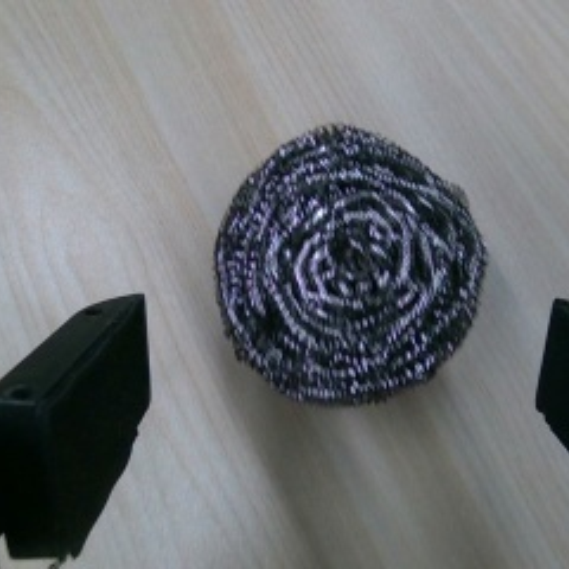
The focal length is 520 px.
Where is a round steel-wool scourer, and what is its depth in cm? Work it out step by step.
Pixel: (352, 254)
Edges: (235, 199), (456, 347)
Span in the image = sqrt((456 - 235)**2 + (347 - 199)**2) = 266 px
Real span ~ 5.5 cm
Distance from the camera = focal length * real span / span in the image = 520 * 5.5 / 266 = 10.8 cm
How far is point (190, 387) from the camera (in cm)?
13.8
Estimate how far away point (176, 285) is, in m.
0.142
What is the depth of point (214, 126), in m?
0.148
